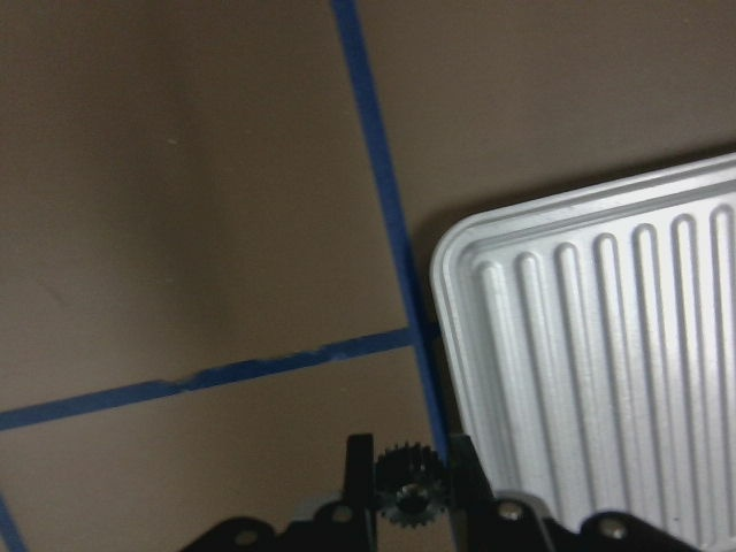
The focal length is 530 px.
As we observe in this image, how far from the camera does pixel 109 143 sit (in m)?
0.238

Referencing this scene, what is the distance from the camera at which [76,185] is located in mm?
242

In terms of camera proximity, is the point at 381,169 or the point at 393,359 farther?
the point at 393,359

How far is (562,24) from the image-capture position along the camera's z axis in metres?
0.241

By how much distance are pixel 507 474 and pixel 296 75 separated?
235mm

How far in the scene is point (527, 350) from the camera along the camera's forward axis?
0.277 meters

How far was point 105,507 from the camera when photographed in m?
0.286

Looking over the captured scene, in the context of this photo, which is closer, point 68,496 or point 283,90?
point 283,90

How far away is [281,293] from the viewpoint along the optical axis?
263 mm

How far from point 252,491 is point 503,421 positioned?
0.142 m

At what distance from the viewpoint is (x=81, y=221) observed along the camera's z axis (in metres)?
0.246

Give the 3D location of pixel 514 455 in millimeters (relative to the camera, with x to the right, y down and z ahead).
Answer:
(77, 101, 292)

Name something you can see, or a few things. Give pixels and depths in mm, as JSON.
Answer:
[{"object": "ribbed metal tray", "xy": [599, 368], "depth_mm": 283}]

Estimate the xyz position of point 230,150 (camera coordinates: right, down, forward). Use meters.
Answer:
(-0.066, -0.056, 0.244)

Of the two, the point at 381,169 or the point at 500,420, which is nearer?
the point at 381,169

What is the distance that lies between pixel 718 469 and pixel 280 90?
318 millimetres

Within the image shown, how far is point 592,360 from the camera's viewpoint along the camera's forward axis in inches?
11.07

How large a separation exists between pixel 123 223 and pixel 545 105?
0.205m
